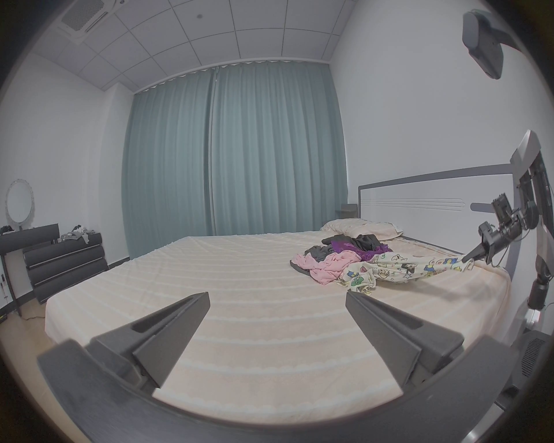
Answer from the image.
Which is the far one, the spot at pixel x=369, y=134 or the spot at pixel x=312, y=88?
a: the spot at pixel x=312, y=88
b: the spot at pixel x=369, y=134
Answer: a: the spot at pixel x=312, y=88
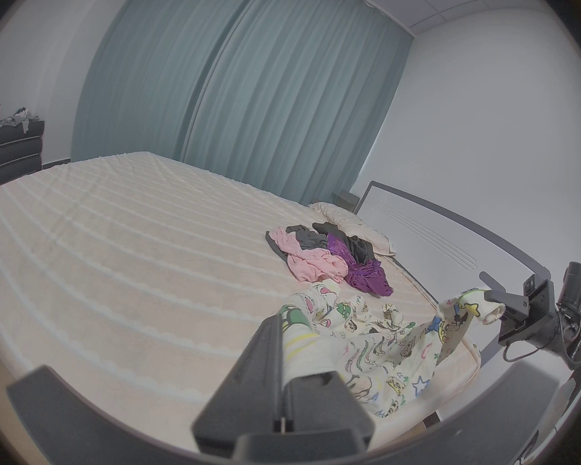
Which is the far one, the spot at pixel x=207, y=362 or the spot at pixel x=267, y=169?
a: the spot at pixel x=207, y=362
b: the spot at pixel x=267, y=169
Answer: b: the spot at pixel x=267, y=169
